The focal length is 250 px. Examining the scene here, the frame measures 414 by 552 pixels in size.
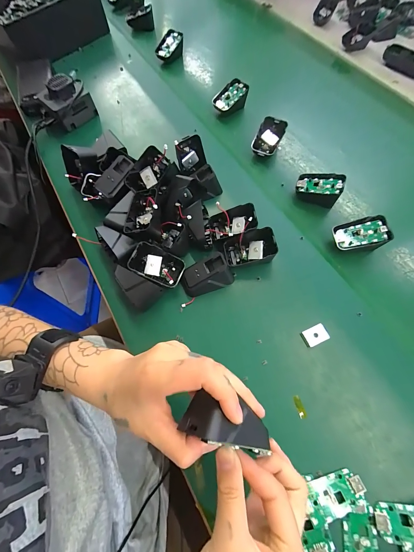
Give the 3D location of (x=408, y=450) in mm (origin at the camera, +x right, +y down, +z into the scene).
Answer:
(215, 187, 270)

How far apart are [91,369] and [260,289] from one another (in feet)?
0.736

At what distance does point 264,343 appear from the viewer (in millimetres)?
319

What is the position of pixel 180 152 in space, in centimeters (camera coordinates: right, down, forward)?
(-4.1, -19.1, 39.1)

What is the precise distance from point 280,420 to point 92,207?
41.8 centimetres

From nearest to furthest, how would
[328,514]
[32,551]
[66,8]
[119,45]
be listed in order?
[32,551] → [328,514] → [66,8] → [119,45]

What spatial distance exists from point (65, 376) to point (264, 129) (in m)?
0.471

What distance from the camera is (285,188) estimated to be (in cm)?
42.9

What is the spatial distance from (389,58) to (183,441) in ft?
2.773

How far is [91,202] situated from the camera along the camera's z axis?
0.430 metres

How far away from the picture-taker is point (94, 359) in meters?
0.249

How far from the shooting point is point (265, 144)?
449 millimetres

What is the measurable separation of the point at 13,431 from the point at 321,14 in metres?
1.024

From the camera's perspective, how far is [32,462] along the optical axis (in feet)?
0.670

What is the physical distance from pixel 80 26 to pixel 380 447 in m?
1.019

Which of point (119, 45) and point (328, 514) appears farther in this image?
point (119, 45)

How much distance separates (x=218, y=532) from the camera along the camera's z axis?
16.8 cm

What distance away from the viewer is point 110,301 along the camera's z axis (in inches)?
13.91

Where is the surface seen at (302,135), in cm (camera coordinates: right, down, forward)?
(28.4, -41.8, 75.0)

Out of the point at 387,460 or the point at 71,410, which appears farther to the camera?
the point at 71,410

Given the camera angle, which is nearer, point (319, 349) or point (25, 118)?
point (319, 349)

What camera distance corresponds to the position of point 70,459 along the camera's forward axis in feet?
0.905

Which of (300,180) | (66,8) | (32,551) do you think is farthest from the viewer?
(66,8)
